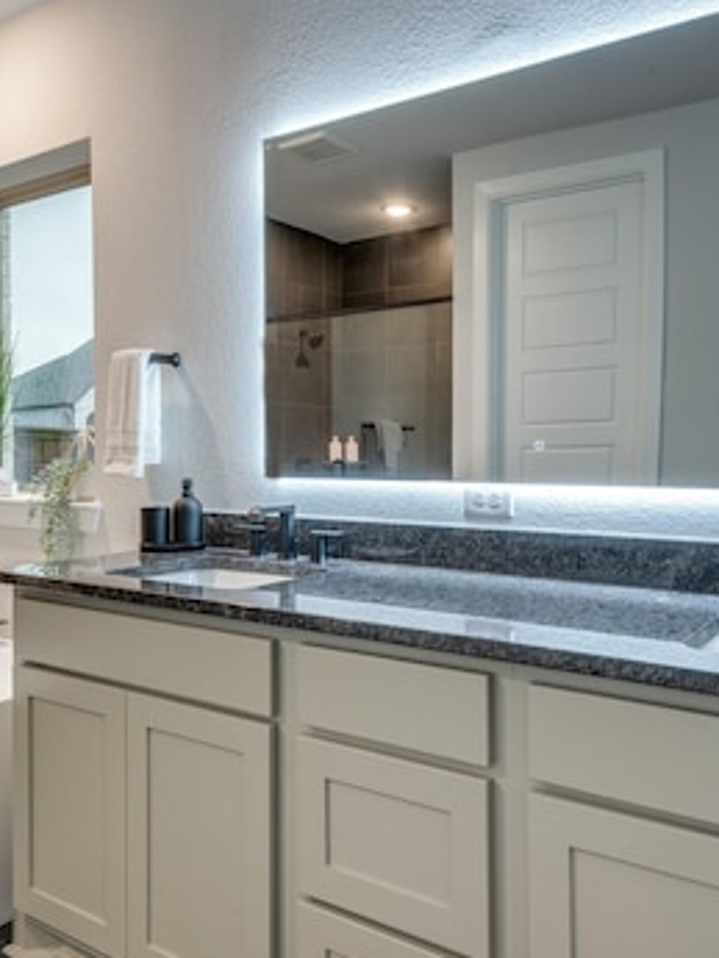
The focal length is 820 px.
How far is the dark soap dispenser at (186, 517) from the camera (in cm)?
219.3
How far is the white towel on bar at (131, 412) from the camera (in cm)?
229.7
